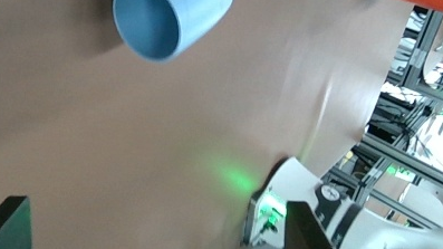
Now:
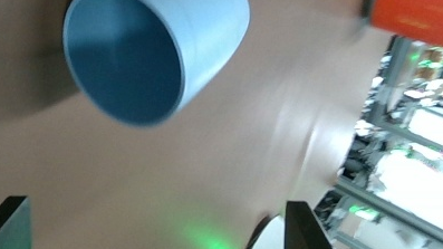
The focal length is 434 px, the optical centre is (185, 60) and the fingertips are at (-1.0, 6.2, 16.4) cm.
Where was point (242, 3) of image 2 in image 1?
out of view
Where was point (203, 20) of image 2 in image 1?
out of view
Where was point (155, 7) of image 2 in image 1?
out of view
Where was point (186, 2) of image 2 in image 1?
out of view
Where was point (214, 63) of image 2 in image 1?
[202, 25]
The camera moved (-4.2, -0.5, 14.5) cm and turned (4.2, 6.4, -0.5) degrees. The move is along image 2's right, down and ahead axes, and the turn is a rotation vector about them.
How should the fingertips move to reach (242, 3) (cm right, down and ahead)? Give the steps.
Same point in image 1: out of view, so can't triangulate
Estimated depth ~ 27.2 cm
Right of the camera = (x - centre x) * depth / focal length = (242 - 185) * 27.2 / 434 = 3.6 cm
Down from the camera = (y - centre y) * depth / focal length = (3 - 60) * 27.2 / 434 = -3.6 cm
From the fingertips = (right, down, depth) - fingertips = (3.6, -3.6, 27.2) - (-1.0, 6.2, 16.4) = (4.6, -9.8, 10.8) cm
If I closed now, would that point be between the fingertips? no
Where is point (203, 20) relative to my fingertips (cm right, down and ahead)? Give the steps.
Same point in image 1: out of view, so can't triangulate
Estimated depth ~ 22.4 cm
Right of the camera = (x - centre x) * depth / focal length = (203 - 185) * 22.4 / 434 = 0.9 cm
Down from the camera = (y - centre y) * depth / focal length = (20 - 60) * 22.4 / 434 = -2.1 cm
From the fingertips = (right, down, depth) - fingertips = (0.9, -2.1, 22.4) - (-1.0, 6.2, 16.4) = (1.9, -8.3, 6.0) cm
If I closed now, would that point be between the fingertips? no
